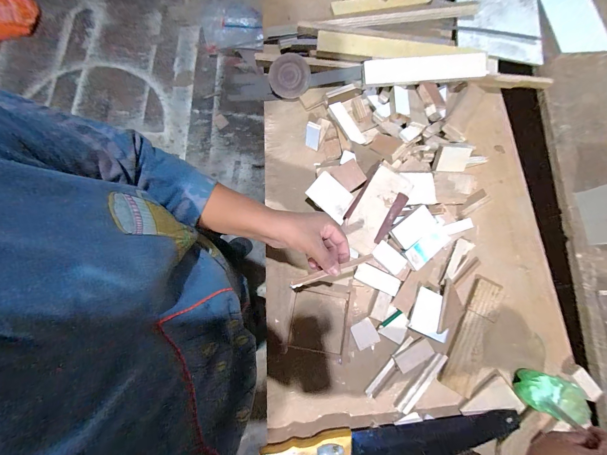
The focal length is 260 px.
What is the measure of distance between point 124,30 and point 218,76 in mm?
680

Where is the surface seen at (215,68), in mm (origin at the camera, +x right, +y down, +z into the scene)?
(-504, -912, 1482)

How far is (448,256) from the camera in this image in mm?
491

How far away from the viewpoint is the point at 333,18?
1.835 ft

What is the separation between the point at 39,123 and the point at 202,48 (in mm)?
1631

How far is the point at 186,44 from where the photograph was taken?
5.018 feet

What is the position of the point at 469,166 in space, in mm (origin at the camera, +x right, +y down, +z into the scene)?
(340, -125, 529)

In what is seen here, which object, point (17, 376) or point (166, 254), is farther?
point (166, 254)

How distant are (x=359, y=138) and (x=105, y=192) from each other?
0.43 meters

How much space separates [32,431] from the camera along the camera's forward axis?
137 millimetres

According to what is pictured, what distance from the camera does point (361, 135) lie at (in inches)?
20.20

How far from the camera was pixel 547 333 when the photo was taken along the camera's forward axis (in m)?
0.47

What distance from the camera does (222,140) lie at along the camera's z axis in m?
1.39

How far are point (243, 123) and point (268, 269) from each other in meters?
1.16

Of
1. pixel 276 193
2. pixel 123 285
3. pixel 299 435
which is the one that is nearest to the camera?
pixel 123 285

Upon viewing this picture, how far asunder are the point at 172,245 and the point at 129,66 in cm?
175.3

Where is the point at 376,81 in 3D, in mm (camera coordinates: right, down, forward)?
(145, -290, 512)

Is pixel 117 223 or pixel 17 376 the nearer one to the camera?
pixel 17 376

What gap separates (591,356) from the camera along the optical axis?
451 millimetres

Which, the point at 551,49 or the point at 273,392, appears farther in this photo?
the point at 551,49

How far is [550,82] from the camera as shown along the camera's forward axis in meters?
0.55

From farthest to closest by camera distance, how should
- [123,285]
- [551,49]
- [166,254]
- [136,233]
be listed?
[551,49] > [166,254] > [136,233] > [123,285]

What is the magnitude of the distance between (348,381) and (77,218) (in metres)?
0.44
